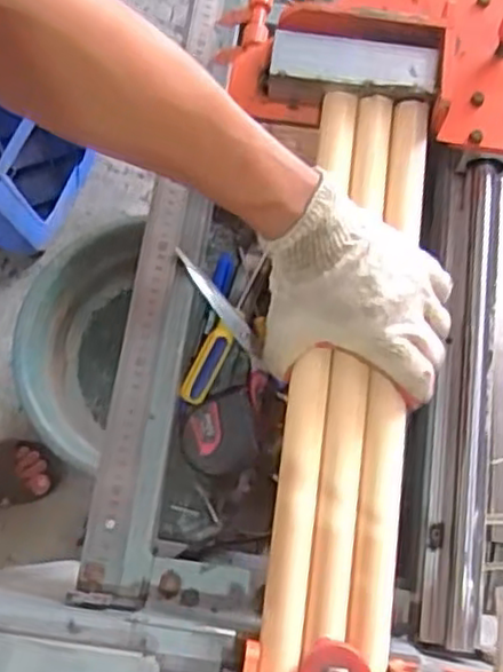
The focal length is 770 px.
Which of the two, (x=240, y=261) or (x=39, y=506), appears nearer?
(x=240, y=261)

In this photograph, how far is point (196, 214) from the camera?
2.078ft

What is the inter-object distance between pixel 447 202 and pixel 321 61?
18.1 cm

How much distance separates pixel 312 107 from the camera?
0.61 meters

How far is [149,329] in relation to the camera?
2.060 feet

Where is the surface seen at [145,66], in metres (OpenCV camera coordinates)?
(-0.052, -0.133, 0.376)

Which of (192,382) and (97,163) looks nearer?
(192,382)

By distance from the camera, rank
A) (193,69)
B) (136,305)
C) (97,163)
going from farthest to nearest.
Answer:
(97,163), (136,305), (193,69)

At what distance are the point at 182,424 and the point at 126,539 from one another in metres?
0.10

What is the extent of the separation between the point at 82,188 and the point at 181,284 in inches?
30.76

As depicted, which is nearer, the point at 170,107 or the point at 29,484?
the point at 170,107

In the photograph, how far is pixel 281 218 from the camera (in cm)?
46.9

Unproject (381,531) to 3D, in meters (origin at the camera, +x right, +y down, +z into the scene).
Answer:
(0.085, 0.127, 0.510)

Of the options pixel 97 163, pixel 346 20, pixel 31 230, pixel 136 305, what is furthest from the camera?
pixel 97 163

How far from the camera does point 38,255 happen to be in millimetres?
1296

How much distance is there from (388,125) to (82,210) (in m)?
0.83

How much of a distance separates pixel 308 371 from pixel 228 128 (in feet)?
0.60

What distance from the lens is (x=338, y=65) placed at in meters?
0.58

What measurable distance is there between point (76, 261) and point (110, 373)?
192mm

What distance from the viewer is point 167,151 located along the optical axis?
41.8cm

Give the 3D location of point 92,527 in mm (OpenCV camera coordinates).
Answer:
(-119, 142, 589)

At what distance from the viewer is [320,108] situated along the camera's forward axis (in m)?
0.60

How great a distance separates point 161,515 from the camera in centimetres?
63.8
